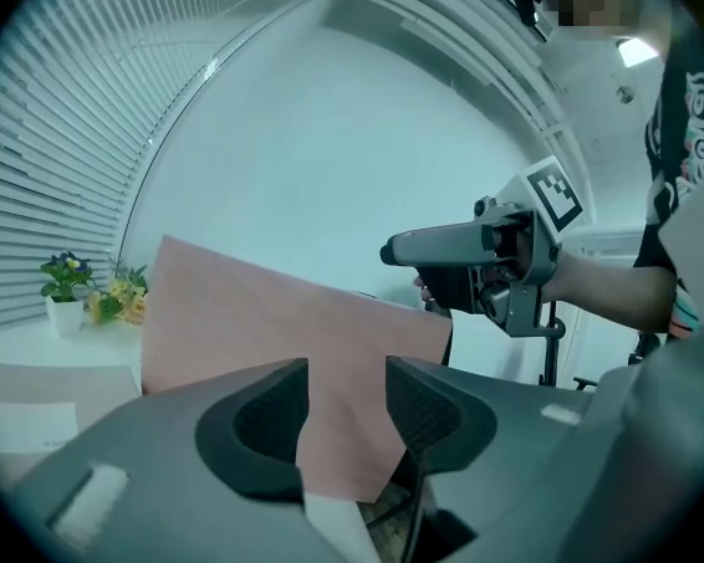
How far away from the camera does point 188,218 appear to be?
0.574 metres

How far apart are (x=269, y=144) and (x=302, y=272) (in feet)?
1.894

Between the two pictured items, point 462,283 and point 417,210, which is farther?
point 417,210

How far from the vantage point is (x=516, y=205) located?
0.108 meters

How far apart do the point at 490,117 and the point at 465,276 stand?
2012mm

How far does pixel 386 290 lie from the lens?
0.862 meters

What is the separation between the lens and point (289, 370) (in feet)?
0.276

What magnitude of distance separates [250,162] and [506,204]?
866 mm

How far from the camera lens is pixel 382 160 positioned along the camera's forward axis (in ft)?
2.622

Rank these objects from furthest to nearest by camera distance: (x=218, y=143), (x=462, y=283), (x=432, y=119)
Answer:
(x=432, y=119) > (x=218, y=143) > (x=462, y=283)

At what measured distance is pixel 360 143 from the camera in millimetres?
758

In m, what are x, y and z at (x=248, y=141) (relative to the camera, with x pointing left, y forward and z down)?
(0.448, 0.610, -0.590)

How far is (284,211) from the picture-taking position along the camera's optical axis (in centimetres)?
70.1

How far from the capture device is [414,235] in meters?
0.124

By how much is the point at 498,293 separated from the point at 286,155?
2.838 ft

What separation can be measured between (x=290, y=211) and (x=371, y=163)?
44.8cm

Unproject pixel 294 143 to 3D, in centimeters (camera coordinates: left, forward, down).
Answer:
(25.6, 67.3, -59.8)

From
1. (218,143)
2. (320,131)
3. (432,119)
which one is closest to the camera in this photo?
(218,143)

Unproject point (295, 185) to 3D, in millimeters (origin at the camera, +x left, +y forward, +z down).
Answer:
(237, 701, -396)

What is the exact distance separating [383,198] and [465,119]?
1064mm

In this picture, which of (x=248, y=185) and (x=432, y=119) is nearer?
(x=248, y=185)

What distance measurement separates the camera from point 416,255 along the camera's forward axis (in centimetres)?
12.6
